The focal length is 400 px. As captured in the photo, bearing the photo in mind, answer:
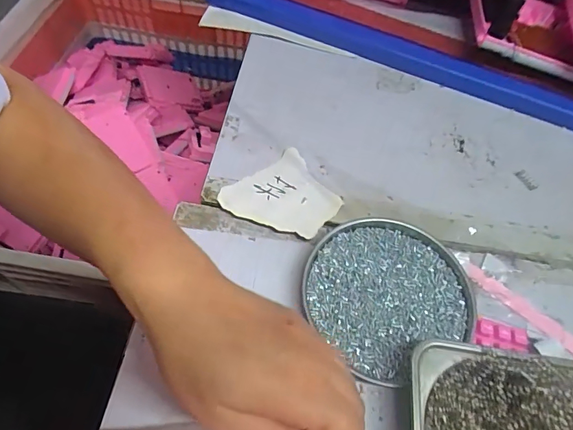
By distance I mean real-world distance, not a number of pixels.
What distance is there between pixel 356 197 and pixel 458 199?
10.1 centimetres

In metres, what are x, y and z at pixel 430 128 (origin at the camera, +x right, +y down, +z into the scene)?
(0.160, -0.096, 0.443)

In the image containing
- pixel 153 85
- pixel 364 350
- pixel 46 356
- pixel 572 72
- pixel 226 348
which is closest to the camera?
pixel 226 348

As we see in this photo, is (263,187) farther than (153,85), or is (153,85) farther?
(153,85)

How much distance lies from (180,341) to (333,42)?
436 mm

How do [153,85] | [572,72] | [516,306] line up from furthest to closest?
[153,85] > [572,72] > [516,306]

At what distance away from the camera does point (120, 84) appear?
1008mm

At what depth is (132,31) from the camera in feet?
3.745

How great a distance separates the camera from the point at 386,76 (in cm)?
49.0

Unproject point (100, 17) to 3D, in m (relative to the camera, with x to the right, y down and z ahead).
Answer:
(-0.524, -0.558, 1.129)

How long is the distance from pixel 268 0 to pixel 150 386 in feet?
1.536

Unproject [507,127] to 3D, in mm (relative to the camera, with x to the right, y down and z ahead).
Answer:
(250, -99, 452)

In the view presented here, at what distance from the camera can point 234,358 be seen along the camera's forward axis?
0.195m

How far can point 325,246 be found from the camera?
343 mm

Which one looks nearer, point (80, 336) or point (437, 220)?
point (437, 220)

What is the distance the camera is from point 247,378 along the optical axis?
0.634 ft

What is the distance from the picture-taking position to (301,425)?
0.196 m

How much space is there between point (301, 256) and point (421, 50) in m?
0.315

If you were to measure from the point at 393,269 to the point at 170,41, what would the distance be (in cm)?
109.5

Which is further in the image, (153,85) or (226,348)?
(153,85)

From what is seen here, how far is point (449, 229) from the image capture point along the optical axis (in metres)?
0.376

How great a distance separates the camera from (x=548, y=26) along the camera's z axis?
1.664 feet

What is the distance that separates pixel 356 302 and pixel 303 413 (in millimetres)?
146
